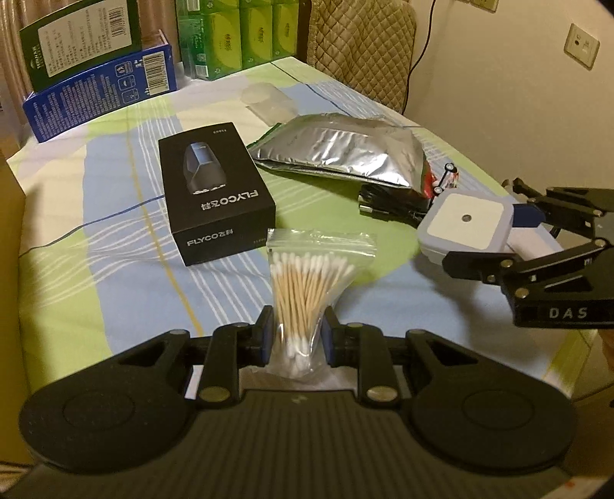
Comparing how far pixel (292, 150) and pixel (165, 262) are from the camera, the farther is pixel (292, 150).
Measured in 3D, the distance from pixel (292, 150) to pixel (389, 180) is 10cm.
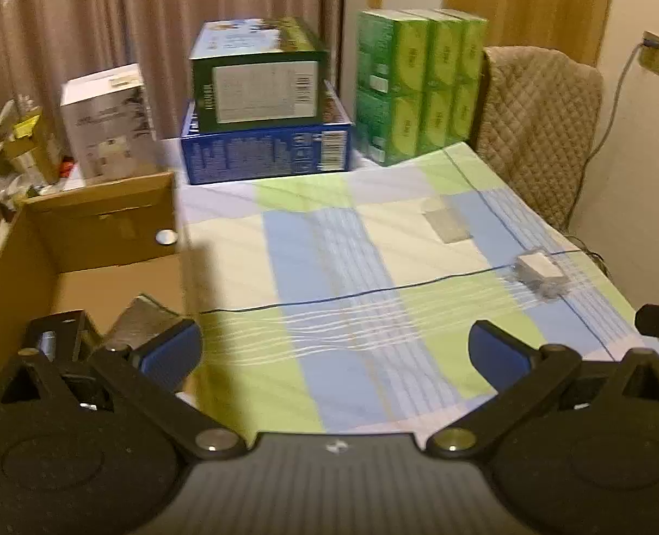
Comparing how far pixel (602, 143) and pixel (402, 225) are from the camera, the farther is pixel (602, 143).
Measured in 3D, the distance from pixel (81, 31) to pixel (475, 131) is 148cm.
